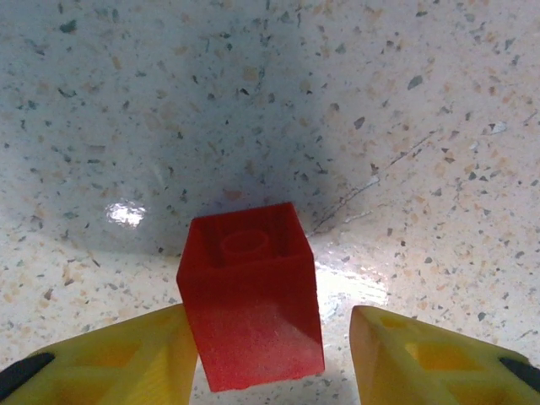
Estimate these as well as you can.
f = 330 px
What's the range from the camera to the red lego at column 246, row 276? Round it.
~7 cm
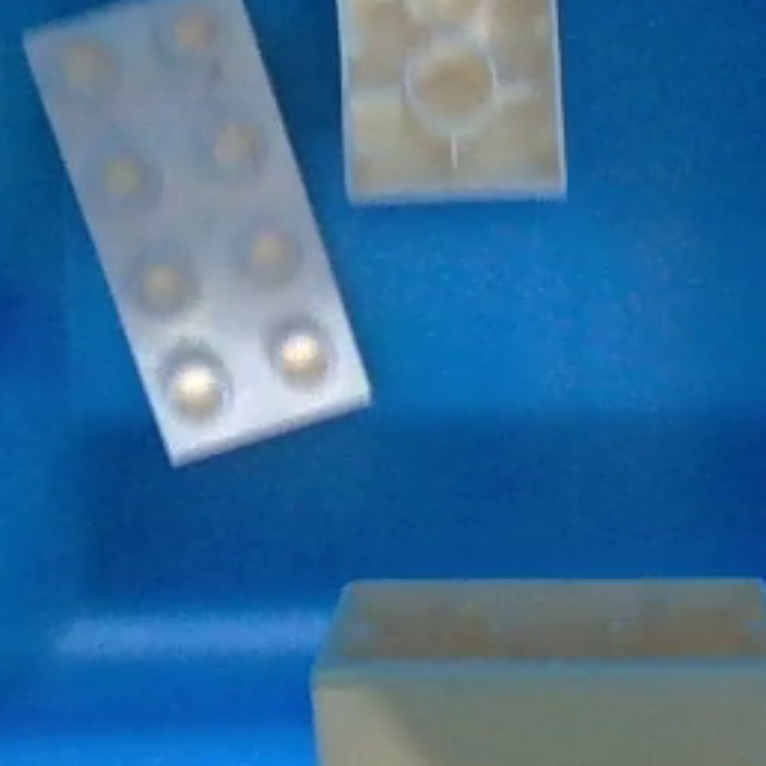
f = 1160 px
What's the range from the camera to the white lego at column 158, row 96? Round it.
~17 cm
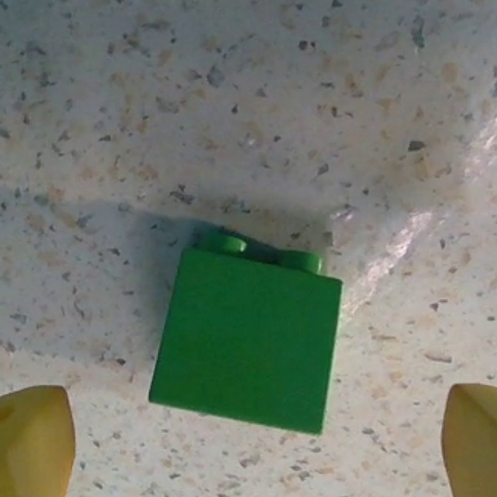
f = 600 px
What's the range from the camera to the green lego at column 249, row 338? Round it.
~11 cm
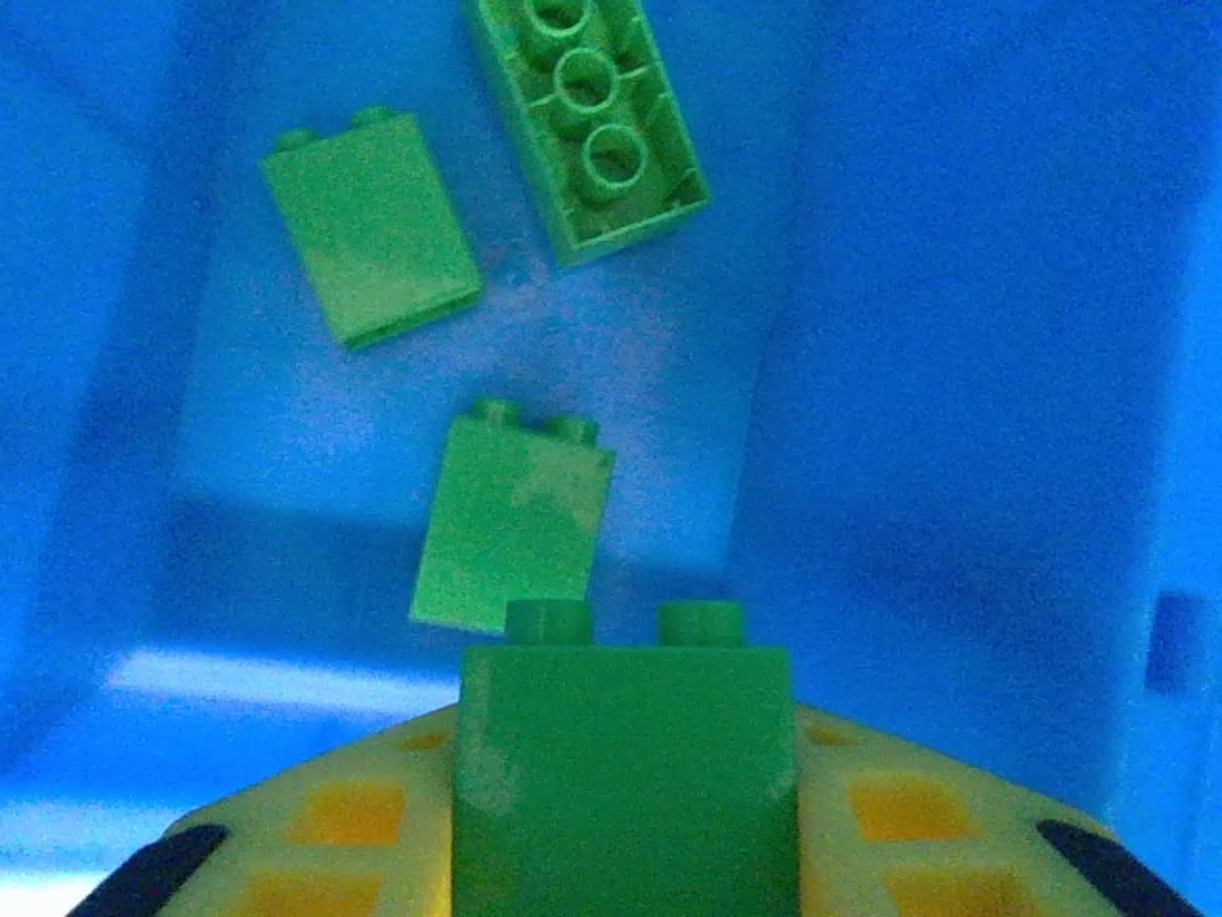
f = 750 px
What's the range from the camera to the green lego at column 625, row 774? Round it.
~7 cm
